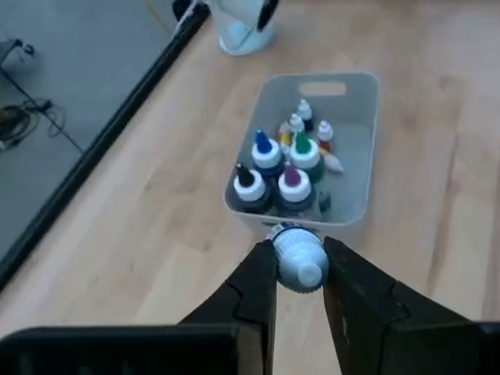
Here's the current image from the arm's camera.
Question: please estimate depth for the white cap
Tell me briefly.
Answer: The camera is separated from the white cap by 3.7 inches.

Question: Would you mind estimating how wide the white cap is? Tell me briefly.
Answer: To grasp the white cap, the gripper must open about 0.5 inches.

